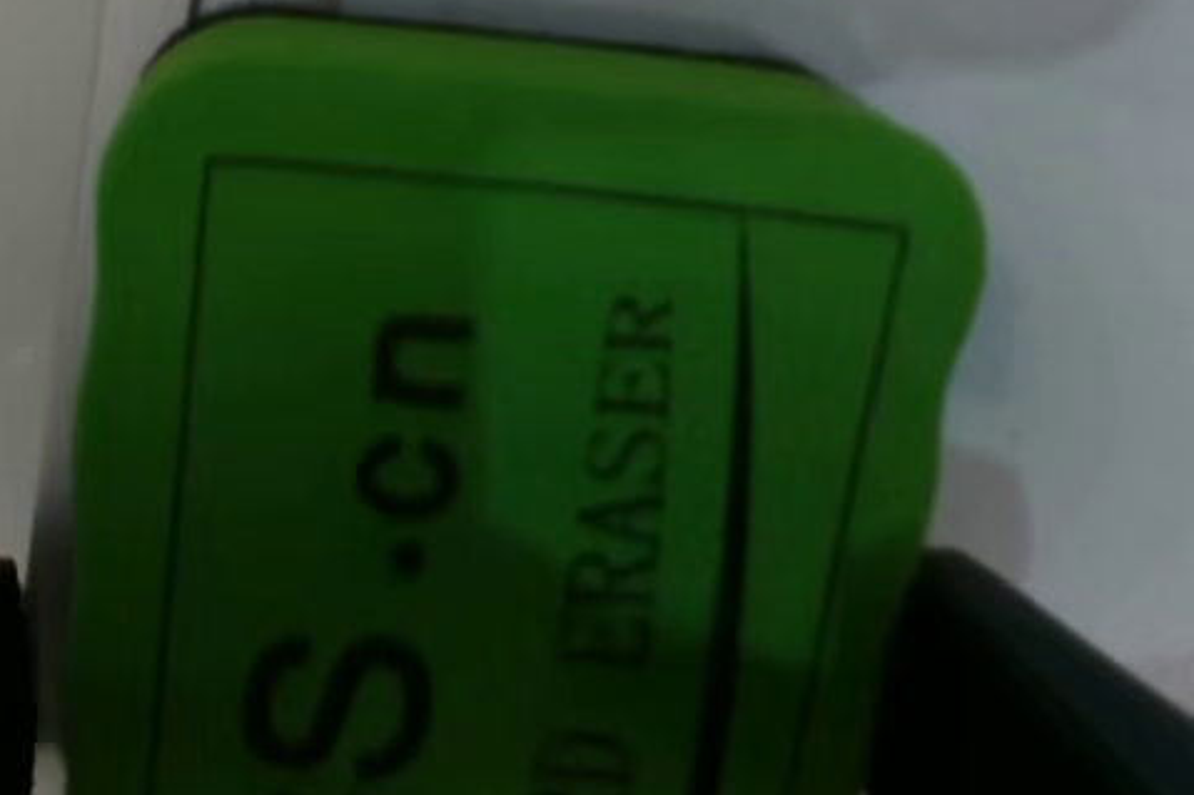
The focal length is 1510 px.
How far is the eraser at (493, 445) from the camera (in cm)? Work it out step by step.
True size ≈ 5.8 cm
Edge pixels: (77, 406), (933, 487)
Apparent size = √((933 - 77)² + (487 - 406)²) = 860 px
Depth = focal length · true size / apparent size = 1510 · 5.8 / 860 = 10.2 cm
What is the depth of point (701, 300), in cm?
9.9
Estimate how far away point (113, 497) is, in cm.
10.1
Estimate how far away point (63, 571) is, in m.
0.11
